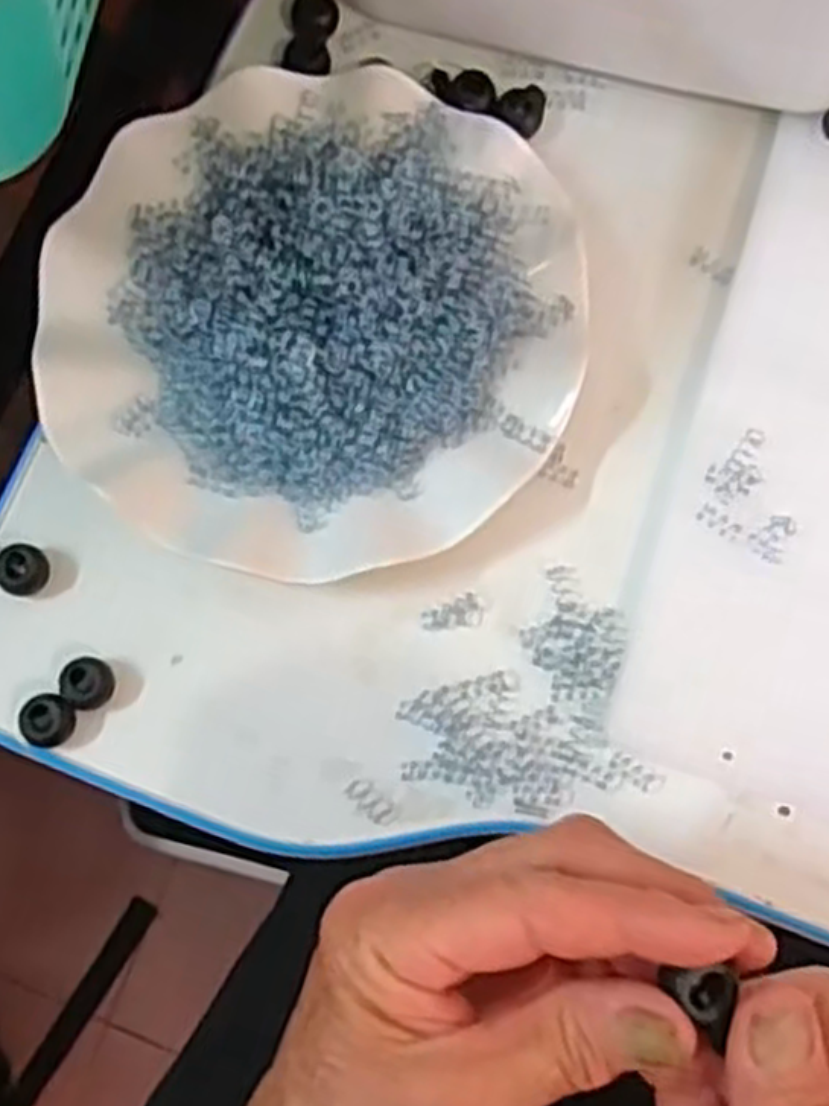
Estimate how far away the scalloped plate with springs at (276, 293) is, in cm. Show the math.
Opposite edges: (38, 321), (589, 321)
True size: about 18.8 cm
Size in pixels = 589 - 38 = 551 px
Focal length: about 1120 px
Depth = focal length * true size / size in pixels = 1120 * 18.8 / 551 = 38.2 cm
